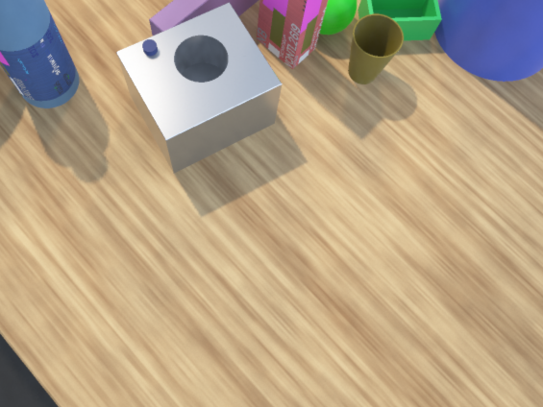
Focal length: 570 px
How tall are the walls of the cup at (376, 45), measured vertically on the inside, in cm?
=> 6.0 centimetres.
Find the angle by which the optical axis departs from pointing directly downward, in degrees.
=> 18 degrees.
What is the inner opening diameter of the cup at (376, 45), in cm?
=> 4.4 centimetres.
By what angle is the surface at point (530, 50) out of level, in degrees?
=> 89 degrees.
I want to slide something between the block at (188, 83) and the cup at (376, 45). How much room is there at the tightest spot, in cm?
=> 8.5 centimetres.
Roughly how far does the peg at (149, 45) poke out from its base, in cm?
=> 0.6 centimetres.
